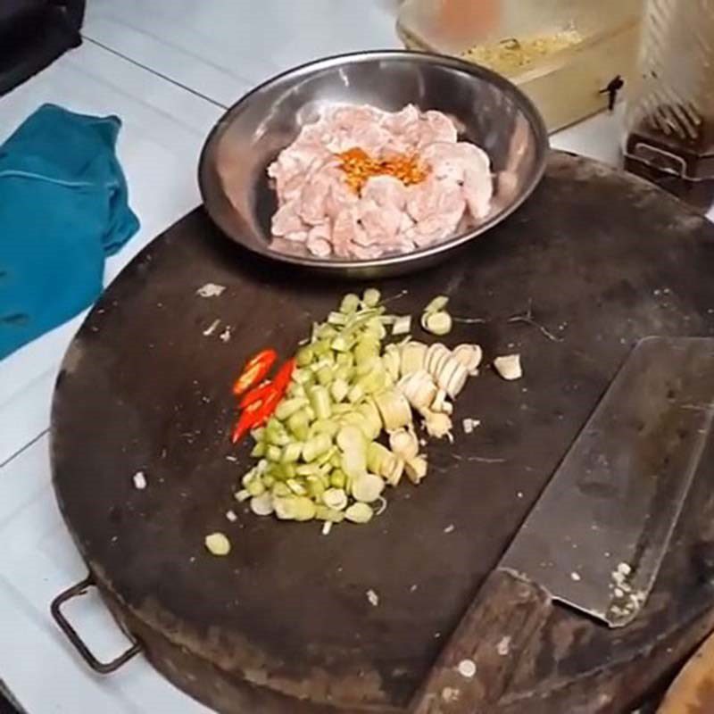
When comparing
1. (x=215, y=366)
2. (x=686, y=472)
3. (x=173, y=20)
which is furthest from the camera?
(x=173, y=20)

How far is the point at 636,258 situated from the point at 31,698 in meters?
0.45

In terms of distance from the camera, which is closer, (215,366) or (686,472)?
(686,472)

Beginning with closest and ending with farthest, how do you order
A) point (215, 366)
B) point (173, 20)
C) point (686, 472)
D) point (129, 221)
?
point (686, 472) < point (215, 366) < point (129, 221) < point (173, 20)

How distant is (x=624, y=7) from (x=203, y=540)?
1.90 feet

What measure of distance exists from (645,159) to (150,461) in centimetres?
42

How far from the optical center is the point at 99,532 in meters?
0.73

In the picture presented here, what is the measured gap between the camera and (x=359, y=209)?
2.82ft

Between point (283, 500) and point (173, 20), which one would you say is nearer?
point (283, 500)

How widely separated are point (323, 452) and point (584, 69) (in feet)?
1.47

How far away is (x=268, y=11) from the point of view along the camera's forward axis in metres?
1.23

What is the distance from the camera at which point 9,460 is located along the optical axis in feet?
2.81

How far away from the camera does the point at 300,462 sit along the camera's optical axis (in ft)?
2.36

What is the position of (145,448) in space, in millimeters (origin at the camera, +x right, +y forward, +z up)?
(-125, 774, -54)

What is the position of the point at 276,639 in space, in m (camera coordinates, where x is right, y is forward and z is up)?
(-0.04, 0.66, -0.14)

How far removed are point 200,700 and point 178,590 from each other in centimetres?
6

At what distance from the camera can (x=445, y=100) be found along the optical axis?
3.14 ft

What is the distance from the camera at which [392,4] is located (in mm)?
1206

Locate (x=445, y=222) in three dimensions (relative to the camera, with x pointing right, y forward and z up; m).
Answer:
(0.06, 0.86, 0.09)

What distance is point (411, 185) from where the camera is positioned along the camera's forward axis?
0.88m

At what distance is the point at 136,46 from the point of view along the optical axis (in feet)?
4.00

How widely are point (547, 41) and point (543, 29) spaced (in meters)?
0.02

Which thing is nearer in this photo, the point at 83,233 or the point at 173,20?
the point at 83,233
